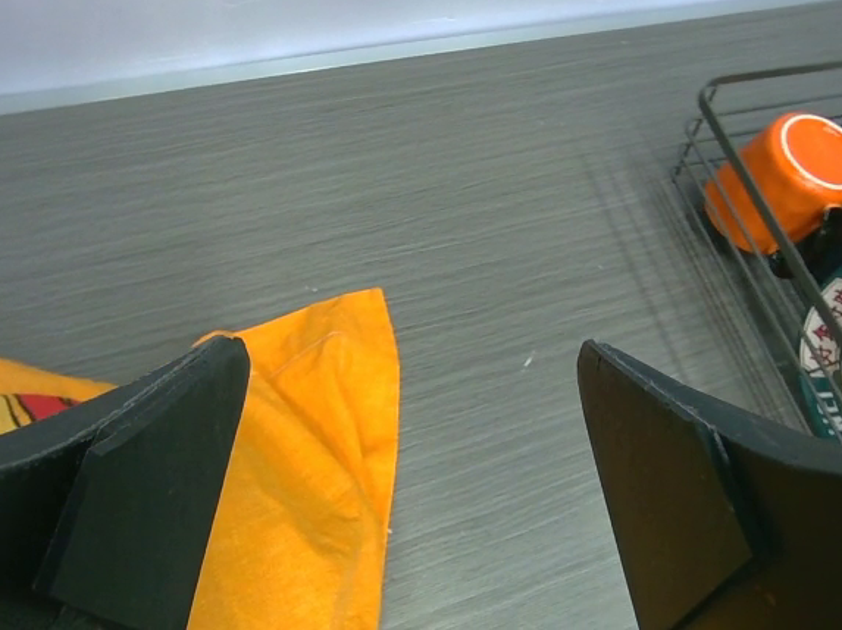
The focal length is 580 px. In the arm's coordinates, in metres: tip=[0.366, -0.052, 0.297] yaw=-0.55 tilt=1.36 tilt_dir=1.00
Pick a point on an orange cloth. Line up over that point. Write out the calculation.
Orange cloth: at (294, 560)
Where the gripper would land: (379, 493)
Offset right in the picture ≈ -0.043 m
Offset up in the picture ≈ -0.044 m
Picture right, in the arm's axes = (cos(yaw), sin(yaw)) = (cos(-0.55), sin(-0.55)) = (0.853, -0.523)
Picture up, in the arm's axes = (-sin(yaw), cos(yaw)) = (0.523, 0.853)
Move = offset right × picture right + offset up × picture up = -0.043 × (0.853, -0.523) + (-0.044) × (0.523, 0.853) = (-0.060, -0.015) m
Target = tip + move = (0.366, -0.052) + (-0.060, -0.015) = (0.306, -0.067) m
Length of the move = √((-0.060)² + (-0.015)²) = 0.062 m
Lined up before the move (within 0.02 m)? 0.062 ≥ 0.02, so no
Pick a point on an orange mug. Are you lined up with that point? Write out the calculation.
Orange mug: at (807, 166)
Where the gripper would land: (379, 493)
Offset right in the picture ≈ 0.306 m
Offset up in the picture ≈ 0.215 m
Picture right, in the arm's axes = (cos(yaw), sin(yaw)) = (cos(-0.55), sin(-0.55)) = (0.853, -0.523)
Picture up, in the arm's axes = (-sin(yaw), cos(yaw)) = (0.523, 0.853)
Move = offset right × picture right + offset up × picture up = 0.306 × (0.853, -0.523) + 0.215 × (0.523, 0.853) = (0.373, 0.023) m
Target = tip + move = (0.366, -0.052) + (0.373, 0.023) = (0.739, -0.029) m
Length of the move = √(0.373² + 0.023²) = 0.374 m
Lined up (within 0.02 m)? 0.374 ≥ 0.02, so no
